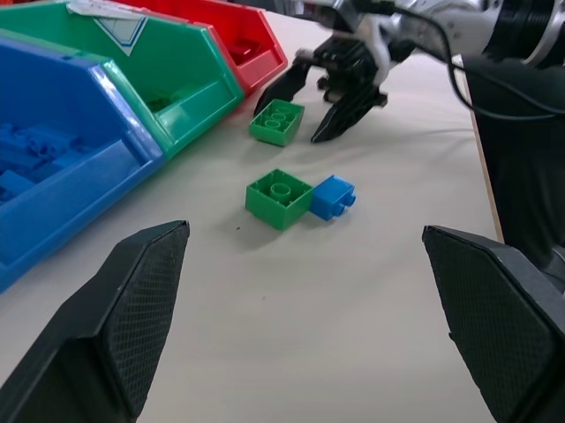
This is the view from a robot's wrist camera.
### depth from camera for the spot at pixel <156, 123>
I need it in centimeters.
22.6 cm

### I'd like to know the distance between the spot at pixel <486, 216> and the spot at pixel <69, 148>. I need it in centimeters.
29.9 cm

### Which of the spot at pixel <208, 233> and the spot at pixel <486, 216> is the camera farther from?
the spot at pixel <486, 216>

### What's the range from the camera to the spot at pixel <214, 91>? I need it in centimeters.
28.9 cm

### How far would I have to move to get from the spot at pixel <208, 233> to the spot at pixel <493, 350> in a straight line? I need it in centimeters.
17.4 cm

